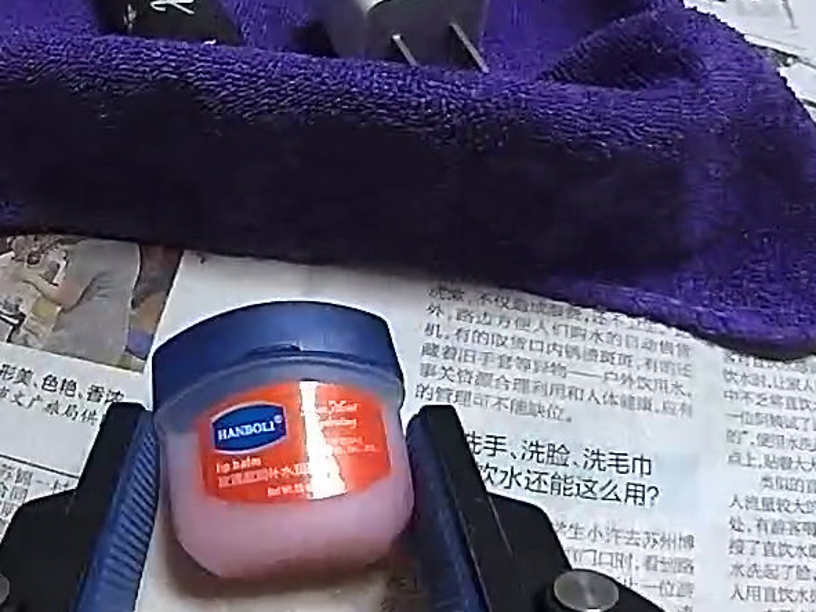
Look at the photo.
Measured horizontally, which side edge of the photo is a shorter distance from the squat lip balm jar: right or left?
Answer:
left
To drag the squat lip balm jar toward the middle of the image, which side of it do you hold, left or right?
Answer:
right
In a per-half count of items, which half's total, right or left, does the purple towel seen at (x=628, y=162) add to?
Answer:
right
